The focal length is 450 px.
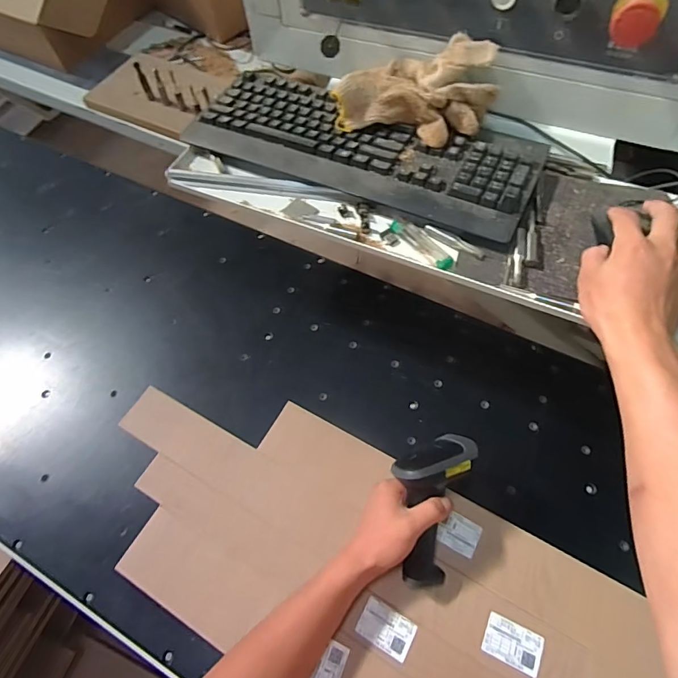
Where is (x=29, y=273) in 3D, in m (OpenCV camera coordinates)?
(-0.560, -0.119, 0.814)

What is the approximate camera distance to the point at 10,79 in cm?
72.7

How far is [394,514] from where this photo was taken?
19.44 inches

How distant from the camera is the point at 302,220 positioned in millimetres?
544

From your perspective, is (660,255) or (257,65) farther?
(257,65)

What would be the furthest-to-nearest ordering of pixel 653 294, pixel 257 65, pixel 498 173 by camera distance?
pixel 257 65 > pixel 498 173 > pixel 653 294

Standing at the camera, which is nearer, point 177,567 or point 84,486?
point 177,567

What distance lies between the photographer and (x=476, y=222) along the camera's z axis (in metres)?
0.497

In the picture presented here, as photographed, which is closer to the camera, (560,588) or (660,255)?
(660,255)

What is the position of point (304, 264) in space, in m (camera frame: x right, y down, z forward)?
(-0.059, -0.128, 0.779)

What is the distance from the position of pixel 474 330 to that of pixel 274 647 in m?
0.493

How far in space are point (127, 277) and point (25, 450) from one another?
0.322 meters

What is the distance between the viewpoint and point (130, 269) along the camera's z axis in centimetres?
81.4

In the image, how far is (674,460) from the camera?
32.1cm

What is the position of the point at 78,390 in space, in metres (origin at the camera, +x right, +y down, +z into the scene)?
(-0.411, 0.081, 0.709)

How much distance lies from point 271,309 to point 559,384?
0.455m

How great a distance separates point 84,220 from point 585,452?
938mm

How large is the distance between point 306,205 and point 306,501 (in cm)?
37.6

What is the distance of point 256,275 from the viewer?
77.6 centimetres

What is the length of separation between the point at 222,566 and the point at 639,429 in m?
0.477

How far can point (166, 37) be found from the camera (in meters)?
0.860

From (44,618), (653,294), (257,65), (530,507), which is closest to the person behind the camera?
(653,294)

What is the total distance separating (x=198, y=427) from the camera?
638 millimetres
